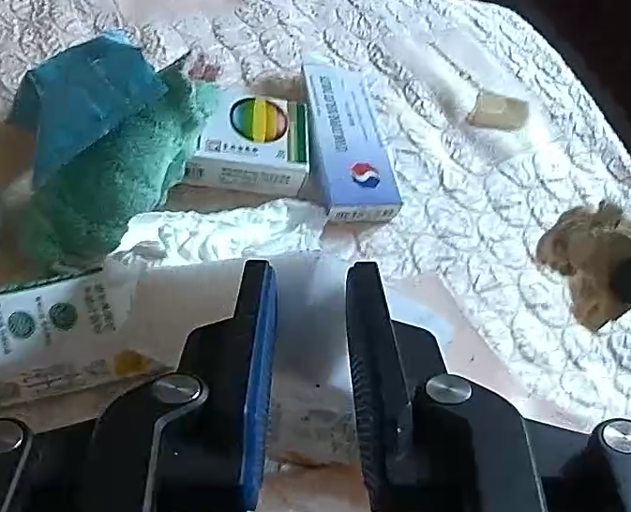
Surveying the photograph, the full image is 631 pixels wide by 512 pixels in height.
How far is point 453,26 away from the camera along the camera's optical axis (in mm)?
478

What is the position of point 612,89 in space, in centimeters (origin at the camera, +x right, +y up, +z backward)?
(82.8, 42.7, -140.2)

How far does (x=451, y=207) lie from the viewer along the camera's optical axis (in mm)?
368

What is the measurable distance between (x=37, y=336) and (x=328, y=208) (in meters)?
0.18

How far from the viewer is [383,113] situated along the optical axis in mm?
393

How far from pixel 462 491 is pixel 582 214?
0.663 ft

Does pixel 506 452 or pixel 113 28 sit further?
pixel 113 28

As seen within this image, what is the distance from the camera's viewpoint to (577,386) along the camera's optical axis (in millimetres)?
314

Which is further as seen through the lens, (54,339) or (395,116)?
(395,116)

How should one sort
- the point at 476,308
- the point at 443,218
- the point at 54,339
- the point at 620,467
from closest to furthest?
the point at 620,467 → the point at 54,339 → the point at 476,308 → the point at 443,218

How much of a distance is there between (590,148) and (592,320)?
262mm

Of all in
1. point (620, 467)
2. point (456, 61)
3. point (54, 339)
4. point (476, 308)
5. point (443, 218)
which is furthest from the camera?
point (456, 61)

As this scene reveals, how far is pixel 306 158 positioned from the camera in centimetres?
31.6

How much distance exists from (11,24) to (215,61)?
0.481 ft

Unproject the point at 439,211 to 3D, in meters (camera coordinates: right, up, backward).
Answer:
(0.079, 0.027, -0.364)

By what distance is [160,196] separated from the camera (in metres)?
0.27

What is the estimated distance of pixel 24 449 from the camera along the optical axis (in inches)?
2.78

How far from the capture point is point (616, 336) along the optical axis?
0.35 meters

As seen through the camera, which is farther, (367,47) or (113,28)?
(367,47)

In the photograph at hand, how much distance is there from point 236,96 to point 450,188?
154 millimetres

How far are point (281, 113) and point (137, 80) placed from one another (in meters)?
0.11

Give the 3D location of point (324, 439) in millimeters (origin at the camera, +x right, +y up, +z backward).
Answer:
(4, -79, -239)

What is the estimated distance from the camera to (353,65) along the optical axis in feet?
1.36
